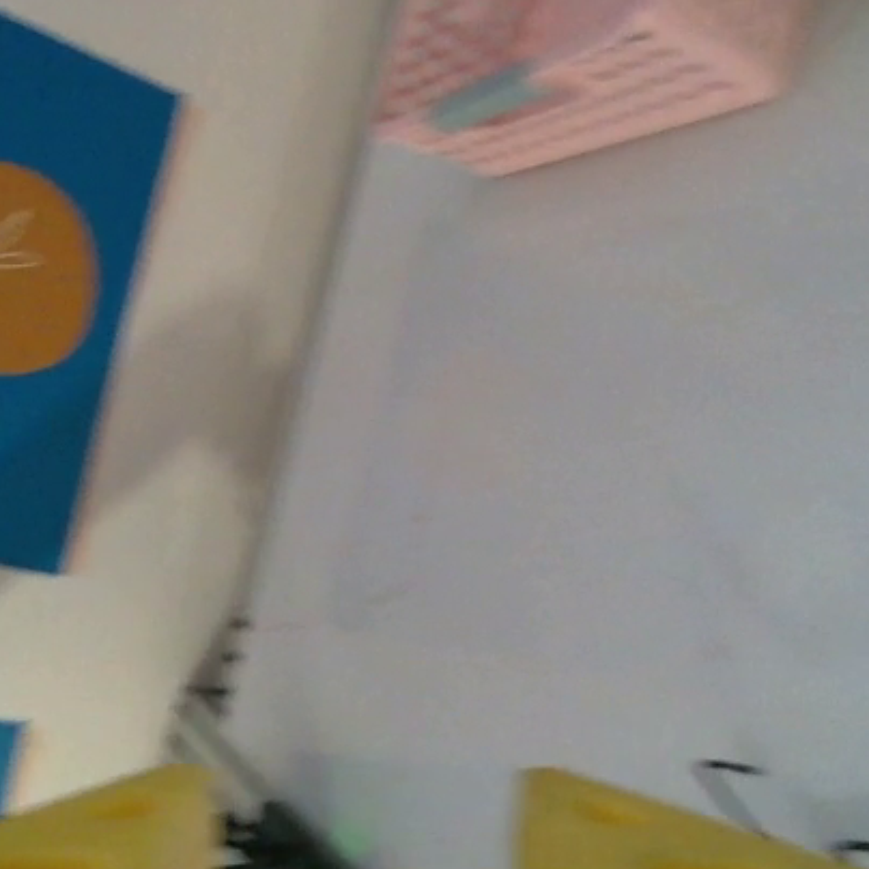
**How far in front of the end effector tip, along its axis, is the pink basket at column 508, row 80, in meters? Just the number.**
0.324

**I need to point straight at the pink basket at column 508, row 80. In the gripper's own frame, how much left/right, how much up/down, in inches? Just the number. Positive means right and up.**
[+2.4, +2.9]

